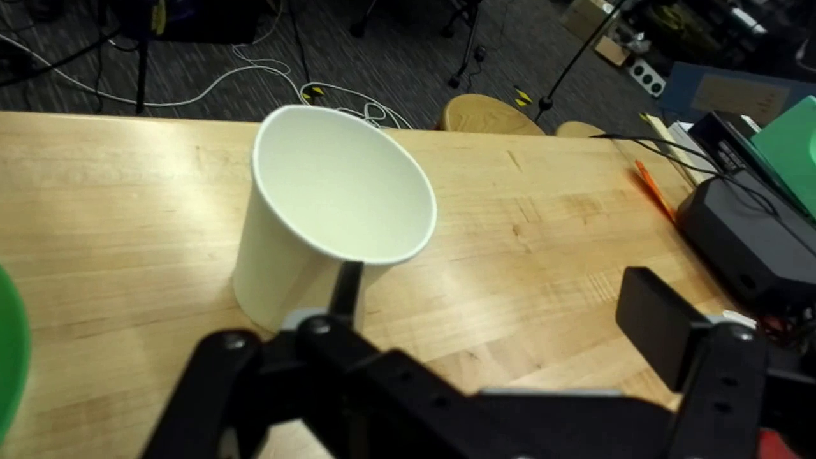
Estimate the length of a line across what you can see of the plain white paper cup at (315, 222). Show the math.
Physical size: about 7.3 cm
Opposite edges: (247, 211), (429, 241)
Size in the image = sqrt((429 - 247)^2 + (241 - 211)^2) = 184 px
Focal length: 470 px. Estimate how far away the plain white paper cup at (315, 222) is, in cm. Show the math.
Depth = focal length * physical size / size in the image = 470 * 7.3 / 184 = 18.6 cm
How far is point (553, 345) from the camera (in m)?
0.32
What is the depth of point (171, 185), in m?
0.26
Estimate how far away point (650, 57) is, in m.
4.02
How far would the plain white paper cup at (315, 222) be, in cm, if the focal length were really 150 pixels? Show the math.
Depth = focal length * physical size / size in the image = 150 * 7.3 / 184 = 6.0 cm
